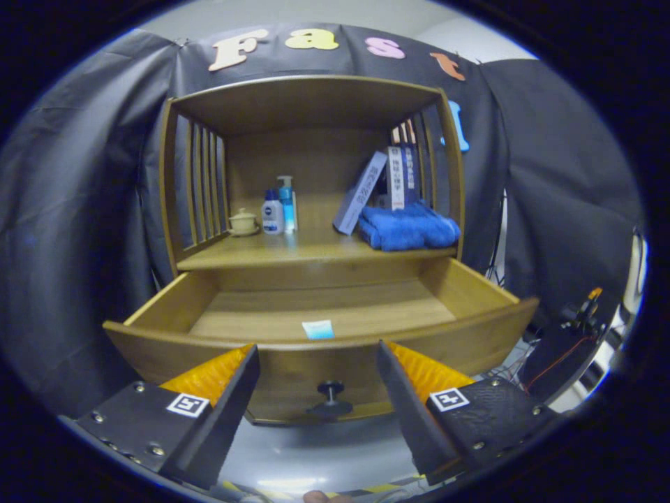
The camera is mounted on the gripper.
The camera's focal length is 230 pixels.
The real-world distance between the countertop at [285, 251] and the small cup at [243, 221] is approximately 244 millimetres.
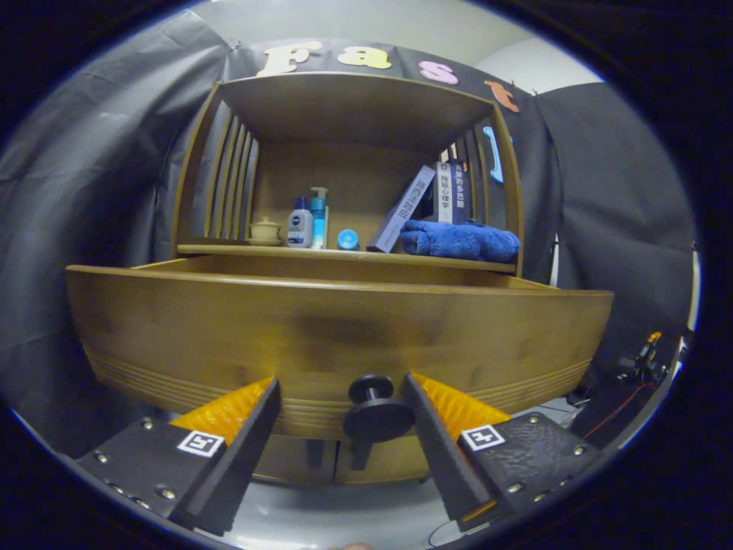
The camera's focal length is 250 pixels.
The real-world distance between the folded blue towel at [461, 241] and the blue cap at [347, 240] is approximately 167 millimetres.
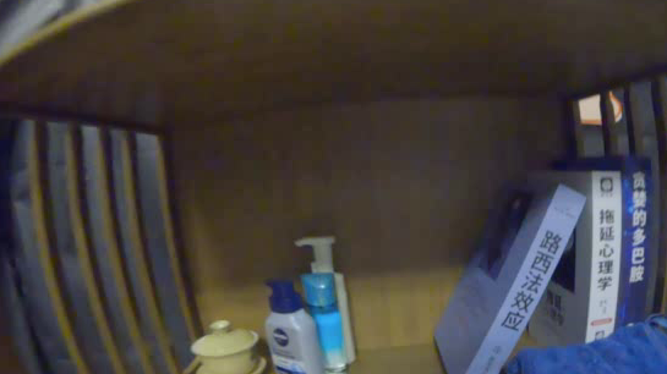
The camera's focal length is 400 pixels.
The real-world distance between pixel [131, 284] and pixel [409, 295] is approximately 335 millimetres.
